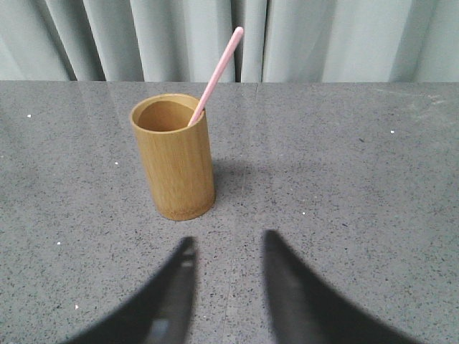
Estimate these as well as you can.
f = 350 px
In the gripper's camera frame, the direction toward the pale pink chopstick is up.
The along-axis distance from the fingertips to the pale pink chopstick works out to 235mm.
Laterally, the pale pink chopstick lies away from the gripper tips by 5mm right.
